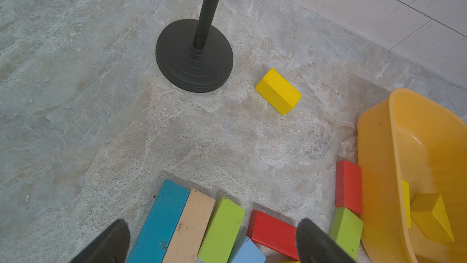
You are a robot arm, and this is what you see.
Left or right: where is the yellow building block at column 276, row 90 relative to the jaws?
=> right
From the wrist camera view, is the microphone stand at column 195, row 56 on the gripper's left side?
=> yep
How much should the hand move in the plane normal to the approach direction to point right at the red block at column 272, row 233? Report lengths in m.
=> right 0.063 / down 0.117
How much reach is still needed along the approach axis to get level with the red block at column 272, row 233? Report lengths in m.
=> 0.073
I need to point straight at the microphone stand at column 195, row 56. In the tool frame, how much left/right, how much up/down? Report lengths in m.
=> left 0.025 / up 0.028
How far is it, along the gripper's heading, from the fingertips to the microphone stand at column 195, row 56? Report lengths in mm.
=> 208
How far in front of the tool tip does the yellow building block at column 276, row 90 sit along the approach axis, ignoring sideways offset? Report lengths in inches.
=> 7.6
